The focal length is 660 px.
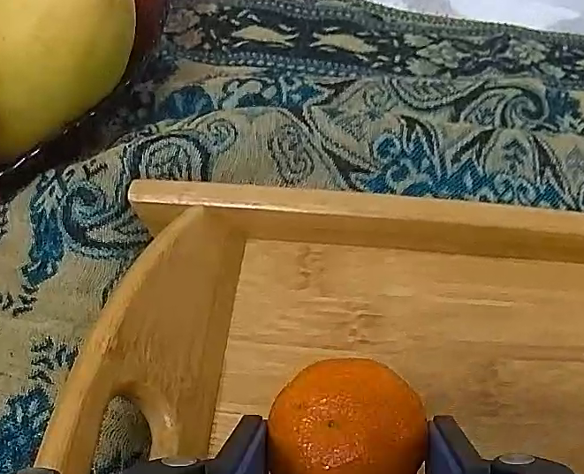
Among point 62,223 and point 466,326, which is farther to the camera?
point 62,223

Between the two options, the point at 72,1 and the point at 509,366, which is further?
the point at 72,1

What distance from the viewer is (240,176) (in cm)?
25.6

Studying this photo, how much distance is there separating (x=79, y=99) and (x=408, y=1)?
0.902ft

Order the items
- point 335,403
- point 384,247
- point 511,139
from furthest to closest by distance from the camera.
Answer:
point 511,139 > point 384,247 > point 335,403

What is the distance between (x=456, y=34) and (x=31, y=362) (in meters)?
0.317

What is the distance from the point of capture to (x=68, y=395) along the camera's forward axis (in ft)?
0.534

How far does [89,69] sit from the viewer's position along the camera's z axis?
0.263 meters

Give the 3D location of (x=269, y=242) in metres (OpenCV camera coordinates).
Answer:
(-0.008, 0.002, 0.240)

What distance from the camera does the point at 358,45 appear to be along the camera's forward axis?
1.209 ft

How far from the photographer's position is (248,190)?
0.772 ft

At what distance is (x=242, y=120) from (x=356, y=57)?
11.8 cm

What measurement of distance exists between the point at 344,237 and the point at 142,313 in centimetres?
8.0

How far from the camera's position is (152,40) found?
0.996ft

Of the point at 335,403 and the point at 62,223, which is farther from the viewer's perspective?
the point at 62,223

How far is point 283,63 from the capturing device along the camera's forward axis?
34.7cm

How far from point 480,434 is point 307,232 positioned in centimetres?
9.4

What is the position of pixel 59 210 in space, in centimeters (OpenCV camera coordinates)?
(-9.1, -1.1, 24.8)

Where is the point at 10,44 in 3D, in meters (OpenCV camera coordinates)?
(-0.116, -0.079, 0.246)

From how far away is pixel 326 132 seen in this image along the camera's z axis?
26.3 centimetres

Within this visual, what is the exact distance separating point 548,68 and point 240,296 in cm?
25.2

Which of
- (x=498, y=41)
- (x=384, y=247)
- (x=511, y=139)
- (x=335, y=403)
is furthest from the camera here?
(x=498, y=41)

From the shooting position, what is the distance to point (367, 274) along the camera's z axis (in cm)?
22.9
